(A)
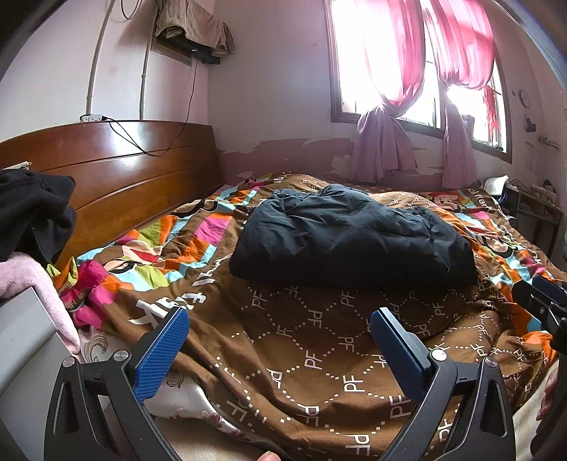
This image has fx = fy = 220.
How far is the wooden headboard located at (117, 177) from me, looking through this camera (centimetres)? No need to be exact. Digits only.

67

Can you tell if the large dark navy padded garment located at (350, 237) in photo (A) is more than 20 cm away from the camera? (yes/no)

yes

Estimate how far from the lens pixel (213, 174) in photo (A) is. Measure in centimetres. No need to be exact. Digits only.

149

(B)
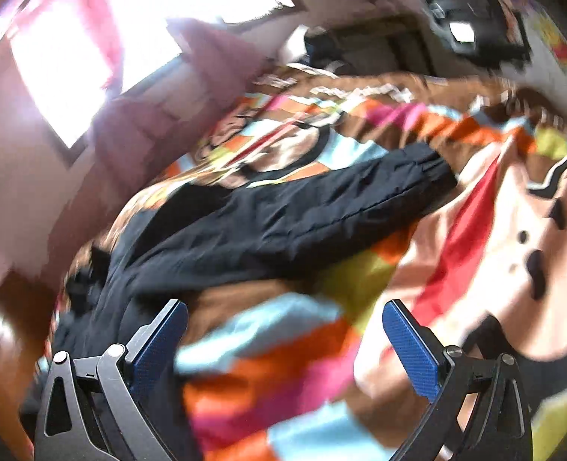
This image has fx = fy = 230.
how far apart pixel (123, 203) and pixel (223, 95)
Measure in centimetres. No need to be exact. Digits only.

83

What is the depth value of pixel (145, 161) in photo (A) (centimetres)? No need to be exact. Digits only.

82

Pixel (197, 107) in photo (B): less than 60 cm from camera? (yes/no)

no

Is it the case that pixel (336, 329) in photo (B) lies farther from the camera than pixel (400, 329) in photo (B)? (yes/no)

yes

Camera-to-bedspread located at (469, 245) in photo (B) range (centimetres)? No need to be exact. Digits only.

14

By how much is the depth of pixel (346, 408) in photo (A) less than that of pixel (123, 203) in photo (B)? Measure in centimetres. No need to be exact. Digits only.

89

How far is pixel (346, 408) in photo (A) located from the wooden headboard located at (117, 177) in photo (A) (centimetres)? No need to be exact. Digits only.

99

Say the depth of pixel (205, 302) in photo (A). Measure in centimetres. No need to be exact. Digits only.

37

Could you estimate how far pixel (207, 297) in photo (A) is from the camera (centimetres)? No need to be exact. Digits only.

38

